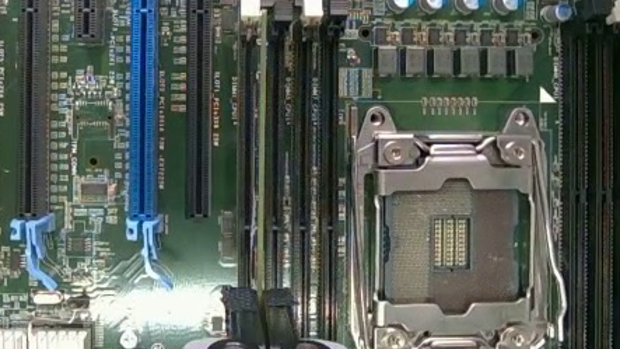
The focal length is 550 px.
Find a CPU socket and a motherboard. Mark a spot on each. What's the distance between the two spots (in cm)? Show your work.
CPU socket: at (454, 275), depth ≈ 20.9 cm
Motherboard: at (146, 97), depth ≈ 20.5 cm
Difference in the image plane ≈ 13.5 cm
Depth difference = 20.9 - 20.5 = 0.4 cm
Straight-line distance = sqrt(difference in the image plane^2 + depth difference^2) = sqrt(13.5^2 + 0.4^2) = 13.5 cm
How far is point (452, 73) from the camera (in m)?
0.21
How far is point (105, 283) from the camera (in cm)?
20.8
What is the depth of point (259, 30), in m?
0.20
